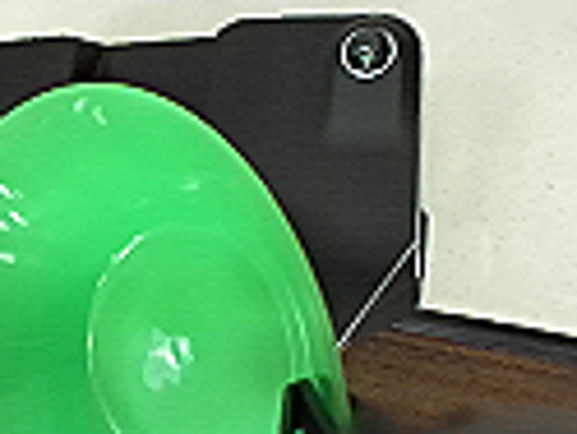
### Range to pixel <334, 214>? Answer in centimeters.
41.4

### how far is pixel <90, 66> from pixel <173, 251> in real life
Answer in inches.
18.8

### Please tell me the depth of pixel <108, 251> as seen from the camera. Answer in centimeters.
18.0

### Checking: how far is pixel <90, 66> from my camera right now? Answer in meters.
0.539

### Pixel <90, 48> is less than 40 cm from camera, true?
No.

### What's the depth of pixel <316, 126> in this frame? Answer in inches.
17.1

